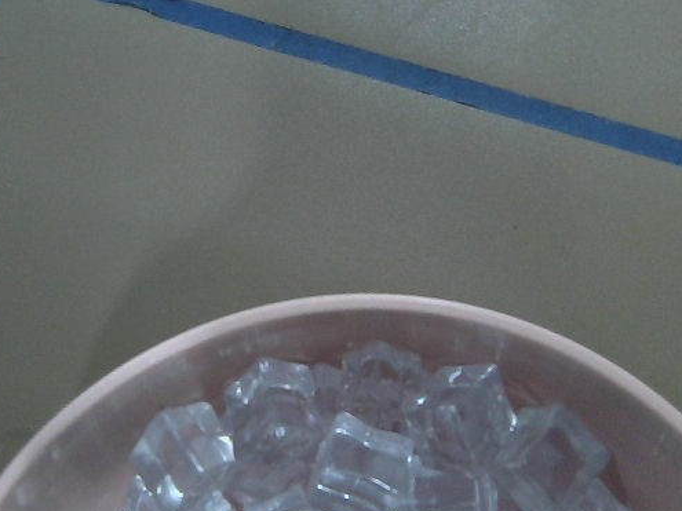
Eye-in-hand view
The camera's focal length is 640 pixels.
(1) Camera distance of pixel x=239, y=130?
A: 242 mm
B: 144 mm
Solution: A
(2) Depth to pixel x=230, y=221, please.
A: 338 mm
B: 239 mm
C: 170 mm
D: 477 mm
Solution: B
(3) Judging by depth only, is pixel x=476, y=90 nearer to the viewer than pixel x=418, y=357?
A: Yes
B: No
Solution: B
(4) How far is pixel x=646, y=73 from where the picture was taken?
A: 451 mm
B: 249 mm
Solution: B
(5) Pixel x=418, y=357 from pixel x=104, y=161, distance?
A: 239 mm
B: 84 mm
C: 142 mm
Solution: C
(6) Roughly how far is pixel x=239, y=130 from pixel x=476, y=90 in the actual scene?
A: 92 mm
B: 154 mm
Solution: A
